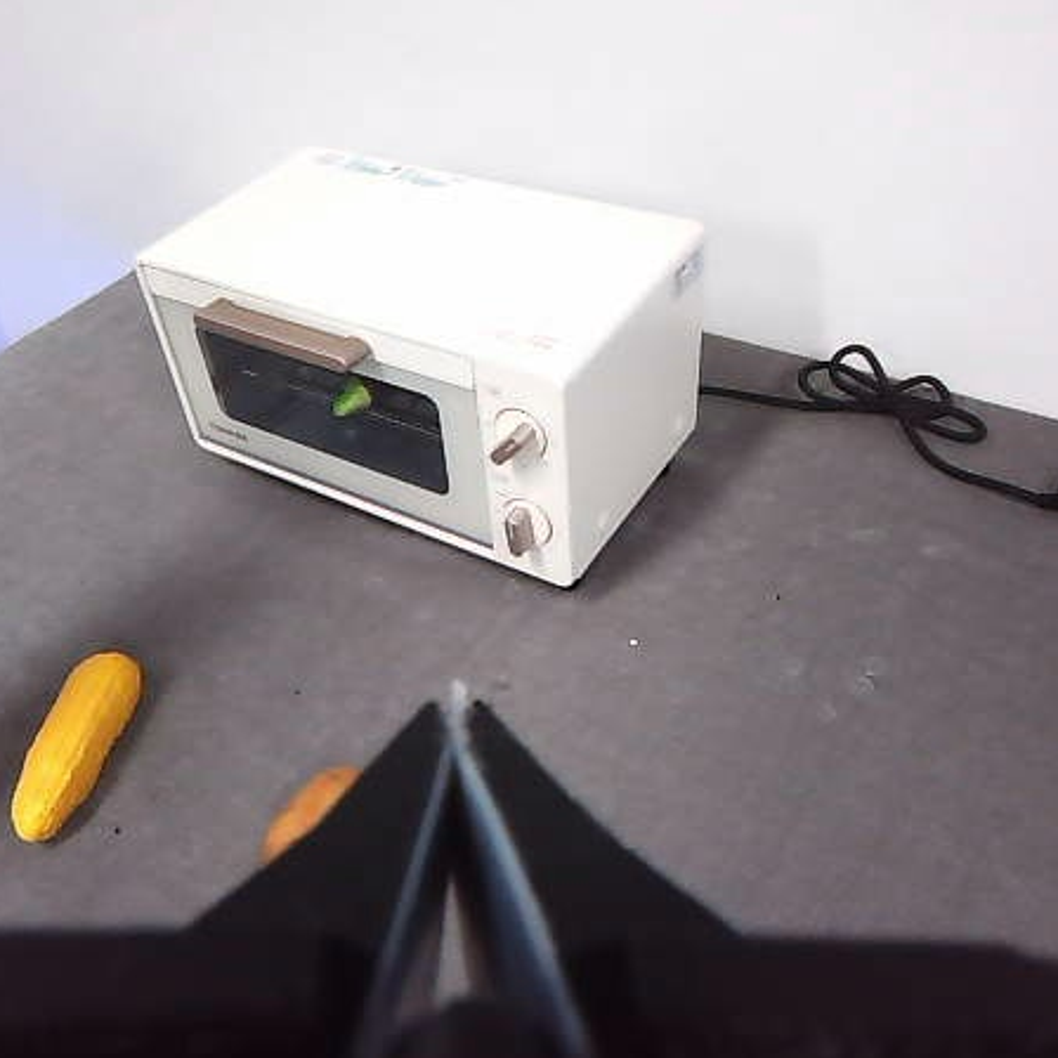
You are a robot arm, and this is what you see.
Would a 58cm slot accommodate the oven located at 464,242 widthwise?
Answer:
yep
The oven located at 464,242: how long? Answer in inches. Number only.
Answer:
16.7
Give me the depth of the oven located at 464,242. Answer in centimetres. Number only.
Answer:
73.9
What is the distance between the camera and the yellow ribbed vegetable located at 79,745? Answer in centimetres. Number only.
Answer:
66.1
